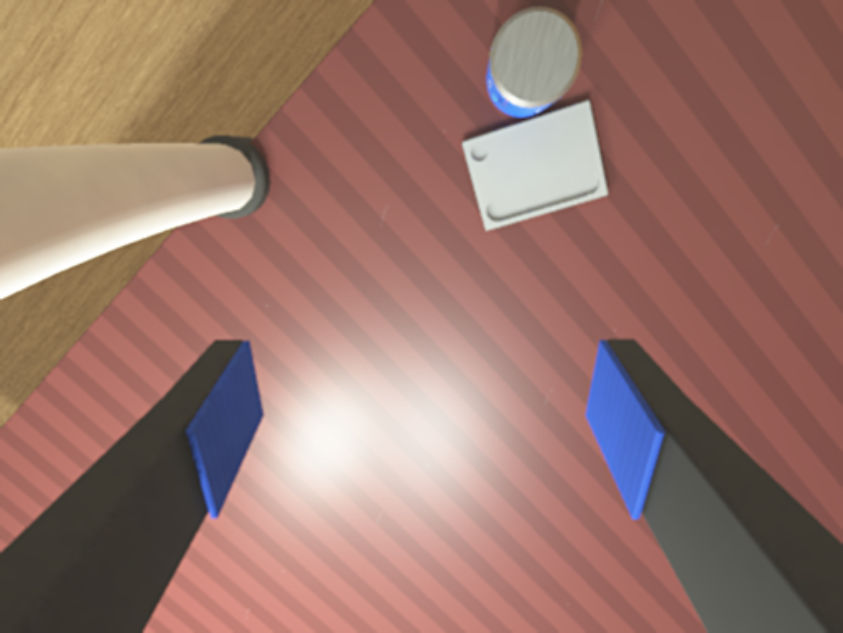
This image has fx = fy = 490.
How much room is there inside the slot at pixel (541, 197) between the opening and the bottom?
Roughly 0.6cm.
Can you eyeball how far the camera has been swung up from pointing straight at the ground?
Roughly 19°.
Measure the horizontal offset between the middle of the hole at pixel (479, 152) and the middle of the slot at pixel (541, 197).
Roughly 8.1cm.
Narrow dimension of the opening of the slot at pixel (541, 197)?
Roughly 2.5cm.
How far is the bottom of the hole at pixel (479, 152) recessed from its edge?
Roughly 0.5cm.
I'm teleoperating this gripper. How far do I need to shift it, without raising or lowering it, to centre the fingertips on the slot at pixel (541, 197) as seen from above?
Roughly 8.4cm.
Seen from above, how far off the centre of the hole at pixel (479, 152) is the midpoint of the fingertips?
Roughly 5.9cm.
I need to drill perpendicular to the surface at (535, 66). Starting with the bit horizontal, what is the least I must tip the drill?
Roughly 90°.
